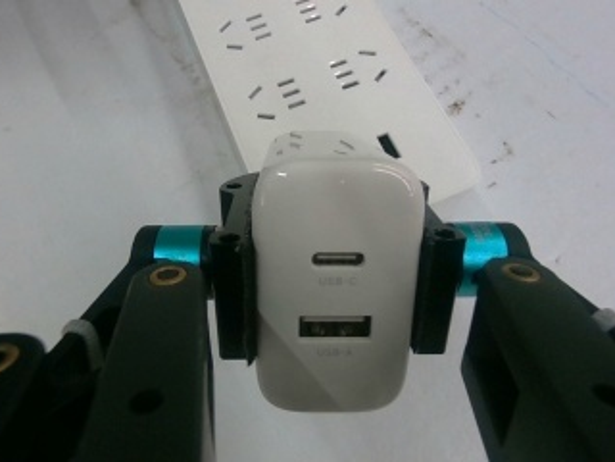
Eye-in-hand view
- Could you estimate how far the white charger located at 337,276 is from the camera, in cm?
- ~8.8 cm.
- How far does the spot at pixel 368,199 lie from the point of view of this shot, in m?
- ~0.084 m.
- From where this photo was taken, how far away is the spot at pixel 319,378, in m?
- ~0.095 m.
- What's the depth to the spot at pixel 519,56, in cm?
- ~22.5 cm.
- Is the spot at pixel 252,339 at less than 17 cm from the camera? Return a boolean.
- True
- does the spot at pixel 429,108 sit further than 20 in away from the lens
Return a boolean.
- False
